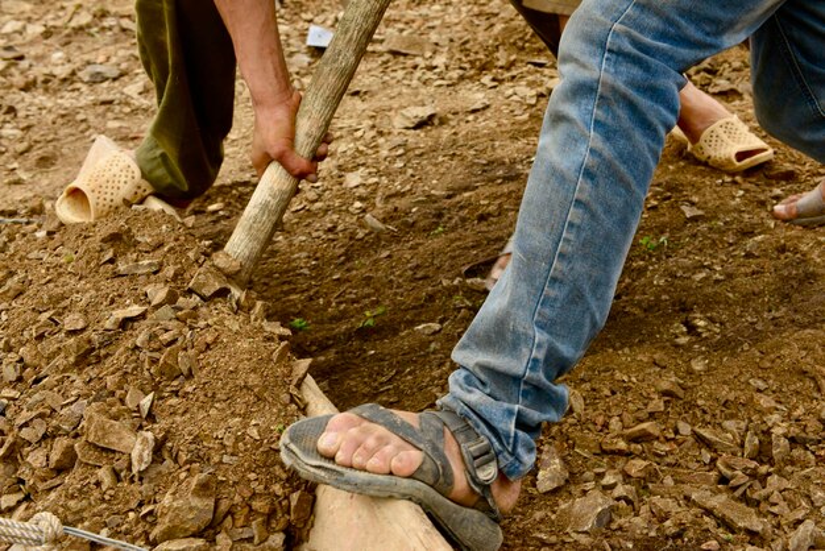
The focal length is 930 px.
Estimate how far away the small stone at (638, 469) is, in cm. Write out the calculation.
Opposite edges: (622, 468), (654, 468)
True size: about 7.7 cm
Apparent size = 654 - 622 = 32 px
Depth = focal length * true size / apparent size = 930 * 7.7 / 32 = 223.8 cm
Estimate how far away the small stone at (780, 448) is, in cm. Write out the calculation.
Opposite edges: (778, 433), (778, 464)
True size: about 7.7 cm
Apparent size = 464 - 433 = 31 px
Depth = focal length * true size / apparent size = 930 * 7.7 / 31 = 231.0 cm
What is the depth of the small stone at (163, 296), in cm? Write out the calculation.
Opposite edges: (146, 296), (178, 296)
True size: about 8.6 cm
Apparent size = 178 - 146 = 32 px
Depth = focal length * true size / apparent size = 930 * 8.6 / 32 = 249.9 cm
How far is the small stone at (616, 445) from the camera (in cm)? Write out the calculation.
Opposite edges: (600, 445), (629, 445)
True size: about 7.2 cm
Apparent size = 629 - 600 = 29 px
Depth = focal length * true size / apparent size = 930 * 7.2 / 29 = 230.9 cm
